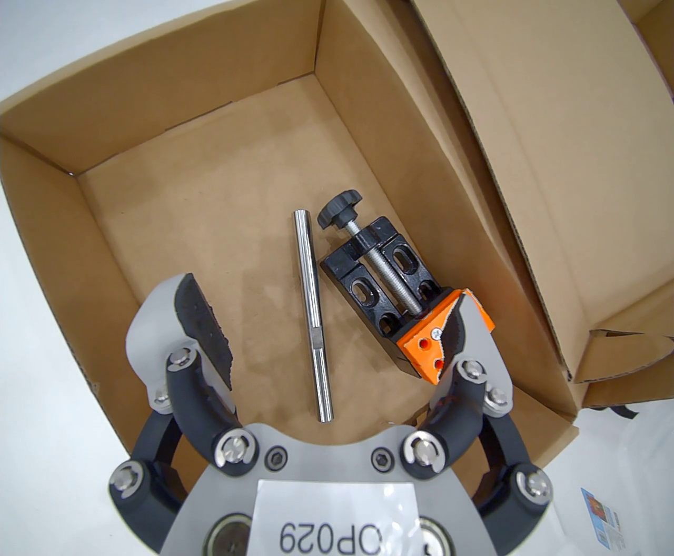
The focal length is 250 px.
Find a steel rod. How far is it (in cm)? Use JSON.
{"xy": [310, 290], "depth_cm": 17.9}
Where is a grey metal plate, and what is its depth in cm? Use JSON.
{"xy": [327, 465], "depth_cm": 5.7}
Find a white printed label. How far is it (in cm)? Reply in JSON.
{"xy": [329, 521], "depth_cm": 4.7}
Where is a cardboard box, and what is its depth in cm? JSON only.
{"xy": [185, 104], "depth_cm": 17.0}
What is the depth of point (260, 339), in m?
0.179
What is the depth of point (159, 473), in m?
0.068
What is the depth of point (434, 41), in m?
0.132
